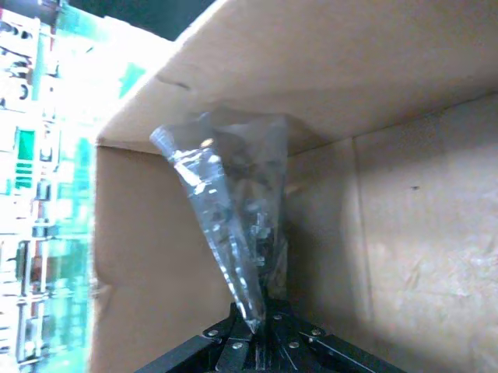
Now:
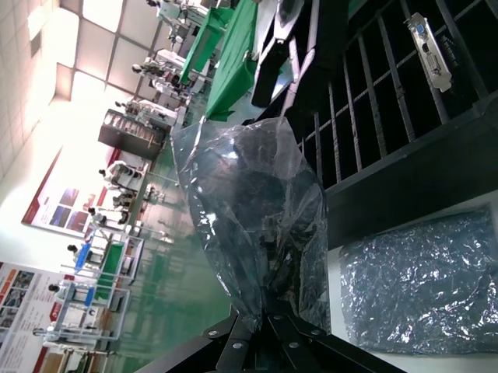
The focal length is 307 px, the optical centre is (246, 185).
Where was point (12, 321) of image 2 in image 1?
out of view
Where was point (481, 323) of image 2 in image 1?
out of view
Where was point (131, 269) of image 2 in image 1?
[52, 154]
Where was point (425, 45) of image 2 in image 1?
out of view
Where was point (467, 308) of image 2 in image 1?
out of view
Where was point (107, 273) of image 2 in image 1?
[23, 160]
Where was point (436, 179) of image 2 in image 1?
out of view
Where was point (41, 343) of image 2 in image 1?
out of view
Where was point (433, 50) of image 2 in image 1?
out of view
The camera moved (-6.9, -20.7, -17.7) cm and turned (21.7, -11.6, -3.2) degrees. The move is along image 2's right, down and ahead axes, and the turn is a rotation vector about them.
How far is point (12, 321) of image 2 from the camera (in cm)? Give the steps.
In image 1: out of view, so can't triangulate
Depth ≈ 558.4 cm
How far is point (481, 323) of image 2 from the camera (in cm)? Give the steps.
In image 1: out of view, so can't triangulate
Depth ≈ 33.1 cm
